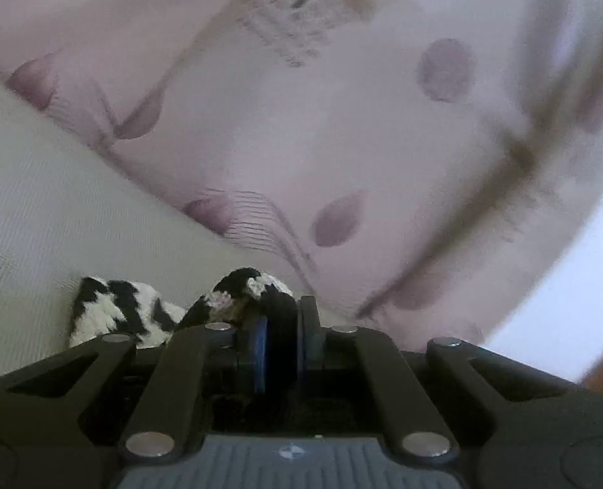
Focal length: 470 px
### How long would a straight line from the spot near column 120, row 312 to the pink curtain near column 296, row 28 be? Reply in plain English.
The pink curtain near column 296, row 28 lies at a distance from the spot near column 120, row 312 of about 32.9 centimetres.

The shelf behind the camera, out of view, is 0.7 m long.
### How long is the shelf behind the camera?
0.7 m

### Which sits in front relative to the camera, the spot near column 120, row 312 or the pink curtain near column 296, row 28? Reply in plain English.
Between the spot near column 120, row 312 and the pink curtain near column 296, row 28, the one closer to the camera is the spot near column 120, row 312.

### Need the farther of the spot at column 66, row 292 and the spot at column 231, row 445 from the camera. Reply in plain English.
Of the spot at column 66, row 292 and the spot at column 231, row 445, the one with the larger depth is the spot at column 66, row 292.

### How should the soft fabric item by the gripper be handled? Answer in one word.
Gently

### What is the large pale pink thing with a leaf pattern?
It is a piece of patterned fabric that looks like a curtain.

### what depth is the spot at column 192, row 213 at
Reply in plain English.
The spot at column 192, row 213 has a depth from the camera of 54.3 centimetres.

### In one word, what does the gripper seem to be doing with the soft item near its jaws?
Grasping

